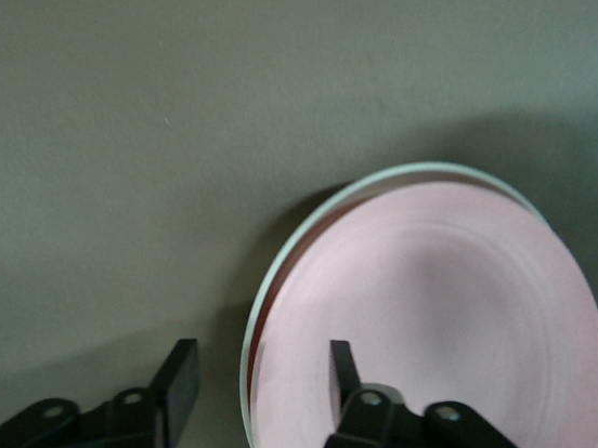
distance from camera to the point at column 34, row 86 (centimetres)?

17.0 cm

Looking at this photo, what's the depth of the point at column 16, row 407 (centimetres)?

17.4 cm

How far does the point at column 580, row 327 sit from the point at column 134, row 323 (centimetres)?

21.1 cm

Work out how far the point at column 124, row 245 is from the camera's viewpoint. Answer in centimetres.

18.4 cm

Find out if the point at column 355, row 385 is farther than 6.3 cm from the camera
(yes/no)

yes

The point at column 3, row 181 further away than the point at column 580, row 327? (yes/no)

no

